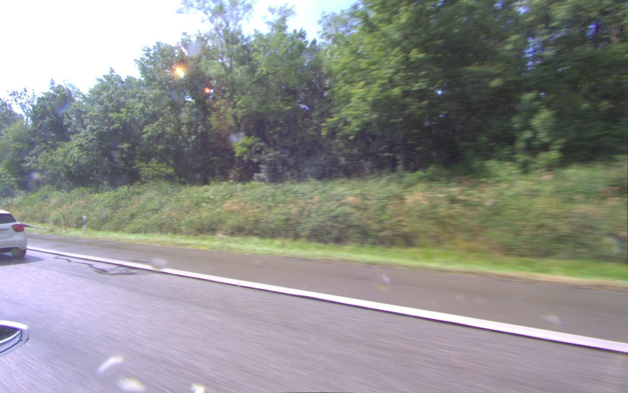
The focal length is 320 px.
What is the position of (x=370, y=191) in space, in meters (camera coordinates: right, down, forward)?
(2.30, -0.44, 13.20)

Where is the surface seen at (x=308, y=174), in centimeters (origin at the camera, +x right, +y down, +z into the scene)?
(-36, -160, 1917)

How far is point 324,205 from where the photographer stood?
1322cm

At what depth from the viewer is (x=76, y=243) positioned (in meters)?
13.2

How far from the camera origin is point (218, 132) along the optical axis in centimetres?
2184

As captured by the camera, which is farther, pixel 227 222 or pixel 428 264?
pixel 227 222

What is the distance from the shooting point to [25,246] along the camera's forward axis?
9.06m

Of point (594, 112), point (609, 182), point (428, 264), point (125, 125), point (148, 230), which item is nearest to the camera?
point (428, 264)

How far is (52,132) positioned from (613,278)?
53219 mm

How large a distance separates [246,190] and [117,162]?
19795 mm

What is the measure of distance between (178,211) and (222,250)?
783 centimetres

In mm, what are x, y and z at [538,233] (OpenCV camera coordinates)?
(6268, 846, 8984)

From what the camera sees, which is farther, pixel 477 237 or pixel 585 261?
pixel 477 237

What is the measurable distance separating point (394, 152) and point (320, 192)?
5829 mm

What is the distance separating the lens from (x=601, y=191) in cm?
932

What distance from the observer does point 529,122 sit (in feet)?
39.6

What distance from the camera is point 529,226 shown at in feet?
30.3

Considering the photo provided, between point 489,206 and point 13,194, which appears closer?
point 489,206

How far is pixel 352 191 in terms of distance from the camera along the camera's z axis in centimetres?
1372

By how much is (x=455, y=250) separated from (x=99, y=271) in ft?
31.6

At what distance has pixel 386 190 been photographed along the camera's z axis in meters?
12.5

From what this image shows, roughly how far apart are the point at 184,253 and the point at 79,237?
353 inches

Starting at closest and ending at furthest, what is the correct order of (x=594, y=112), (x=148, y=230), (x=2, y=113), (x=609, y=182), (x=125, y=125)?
(x=609, y=182) < (x=594, y=112) < (x=148, y=230) < (x=125, y=125) < (x=2, y=113)
